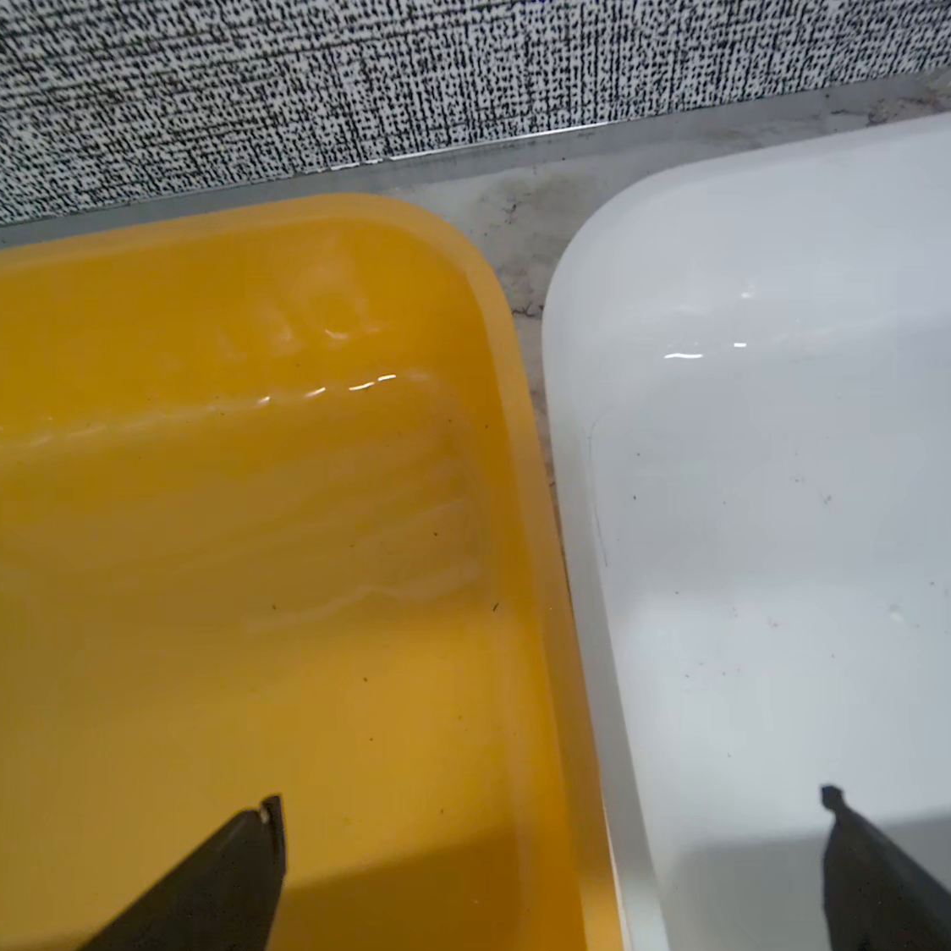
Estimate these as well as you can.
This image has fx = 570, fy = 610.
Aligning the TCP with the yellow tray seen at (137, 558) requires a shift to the left.
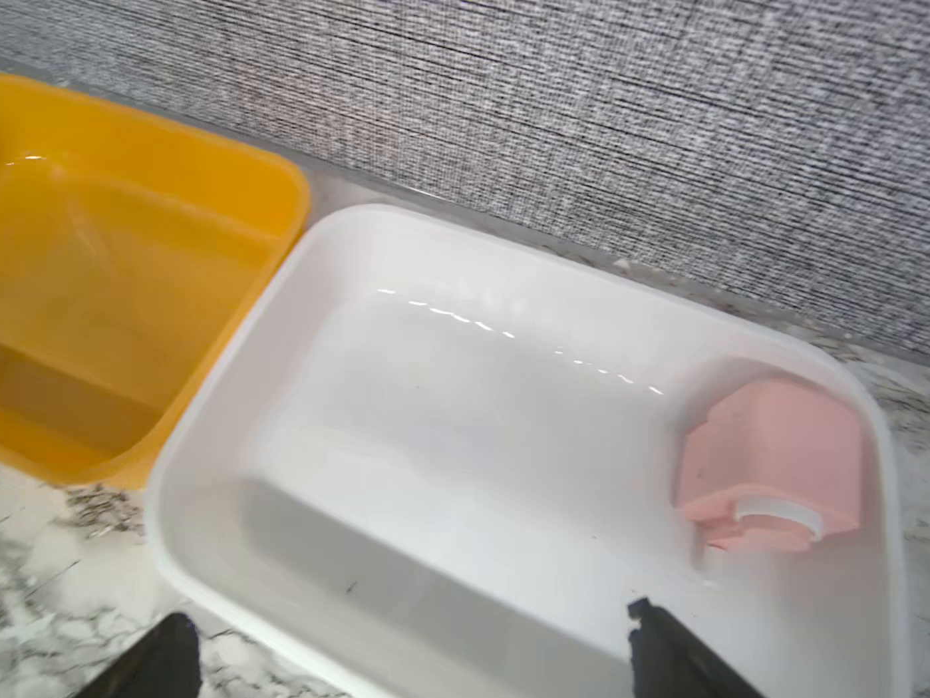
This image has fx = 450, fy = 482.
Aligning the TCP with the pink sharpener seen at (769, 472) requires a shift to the right.
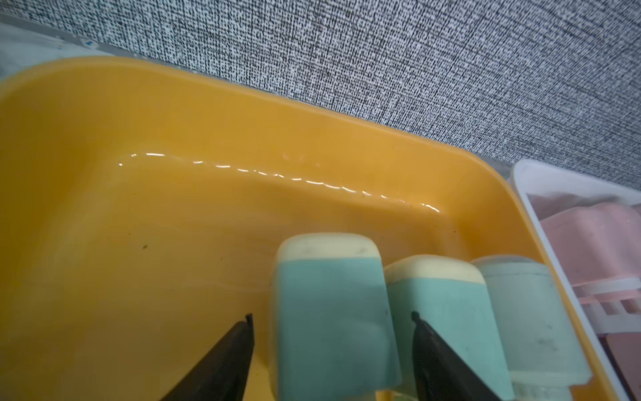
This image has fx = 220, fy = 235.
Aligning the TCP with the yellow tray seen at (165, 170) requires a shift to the left.
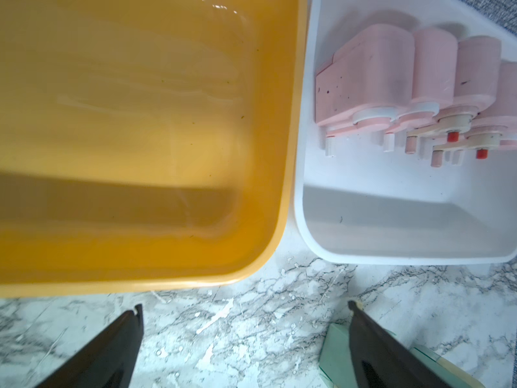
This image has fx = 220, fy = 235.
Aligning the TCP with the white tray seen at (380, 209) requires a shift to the right.
